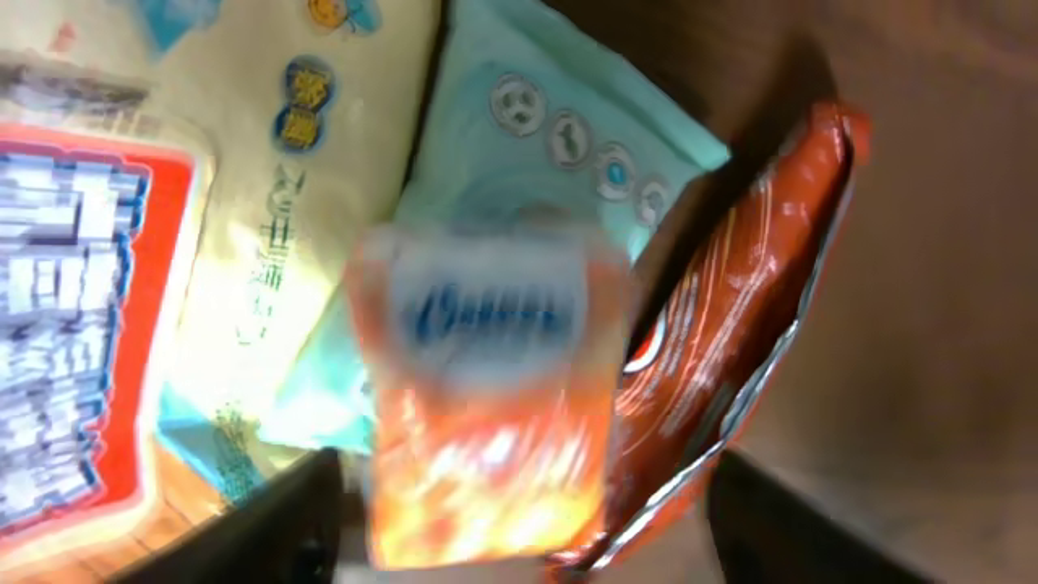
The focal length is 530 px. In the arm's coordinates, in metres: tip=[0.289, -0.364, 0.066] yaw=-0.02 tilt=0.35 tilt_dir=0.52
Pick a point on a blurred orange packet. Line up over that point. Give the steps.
Blurred orange packet: pixel (487, 406)
Going straight down, the gripper lands at: (508, 460)
Error right in the image ≈ -0.004 m
Error up in the image ≈ 0.011 m
Image right, in the arm's axes = (cos(yaw), sin(yaw)) = (cos(-0.02), sin(-0.02)) = (1.000, -0.020)
Image up, in the arm's axes = (-sin(yaw), cos(yaw)) = (0.020, 1.000)
Move = error right · image right + error up · image up = -0.004 · (1.000, -0.020) + 0.011 · (0.020, 1.000) = (-0.004, 0.011) m
Target = tip + move = (0.289, -0.364) + (-0.004, 0.011) = (0.285, -0.353) m
Length of the move = √((-0.004)² + 0.011²) = 0.012 m
Already lined up (within 0.02 m)? 0.012 < 0.02, so yes
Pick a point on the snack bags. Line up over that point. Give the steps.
Snack bags: pixel (260, 244)
Going straight down, the gripper lands at: (508, 460)
Error right in the image ≈ -0.045 m
Error up in the image ≈ 0.037 m
Image right, in the arm's axes = (cos(yaw), sin(yaw)) = (cos(-0.02), sin(-0.02)) = (1.000, -0.020)
Image up, in the arm's axes = (-sin(yaw), cos(yaw)) = (0.020, 1.000)
Move = error right · image right + error up · image up = -0.045 · (1.000, -0.020) + 0.037 · (0.020, 1.000) = (-0.044, 0.038) m
Target = tip + move = (0.289, -0.364) + (-0.044, 0.038) = (0.245, -0.326) m
Length of the move = √((-0.044)² + 0.038²) = 0.058 m
Already lined up (within 0.02 m)? 0.058 ≥ 0.02, so no
